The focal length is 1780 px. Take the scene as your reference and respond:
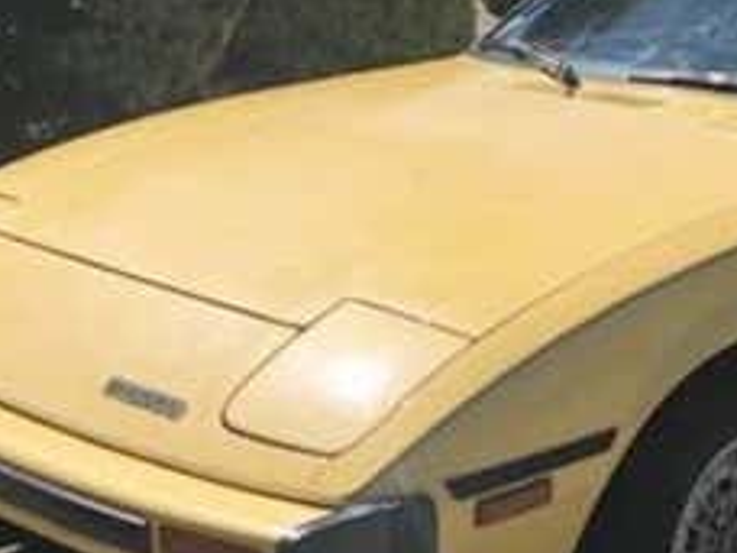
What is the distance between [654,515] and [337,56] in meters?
3.29

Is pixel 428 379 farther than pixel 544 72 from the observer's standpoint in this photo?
No

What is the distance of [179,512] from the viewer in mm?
2750

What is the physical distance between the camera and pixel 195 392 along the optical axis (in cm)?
291

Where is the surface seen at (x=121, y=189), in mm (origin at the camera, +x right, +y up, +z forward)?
(-481, 173, 3607)

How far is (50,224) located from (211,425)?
813mm

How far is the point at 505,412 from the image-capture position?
9.10 ft

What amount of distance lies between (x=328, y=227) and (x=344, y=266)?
0.18 meters

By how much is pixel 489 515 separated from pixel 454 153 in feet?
3.36

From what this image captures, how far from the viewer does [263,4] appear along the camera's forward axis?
5810mm

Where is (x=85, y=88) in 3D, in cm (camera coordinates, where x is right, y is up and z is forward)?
(-81, 55, 531)

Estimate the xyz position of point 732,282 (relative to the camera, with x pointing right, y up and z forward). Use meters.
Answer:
(0.64, -0.01, 3.11)

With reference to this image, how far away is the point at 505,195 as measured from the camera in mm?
3328

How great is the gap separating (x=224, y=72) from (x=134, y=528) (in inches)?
130

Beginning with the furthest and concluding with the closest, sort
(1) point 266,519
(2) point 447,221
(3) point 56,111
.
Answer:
(3) point 56,111 > (2) point 447,221 > (1) point 266,519

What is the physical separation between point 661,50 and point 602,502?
152cm

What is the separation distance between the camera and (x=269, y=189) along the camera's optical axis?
11.4ft

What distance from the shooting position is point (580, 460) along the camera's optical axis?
2.90 metres

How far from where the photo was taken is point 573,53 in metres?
4.36

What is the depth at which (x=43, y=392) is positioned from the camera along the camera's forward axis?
3066 mm

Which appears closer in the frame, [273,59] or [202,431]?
[202,431]

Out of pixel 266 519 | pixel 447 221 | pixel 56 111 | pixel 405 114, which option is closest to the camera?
pixel 266 519

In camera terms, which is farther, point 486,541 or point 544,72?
point 544,72
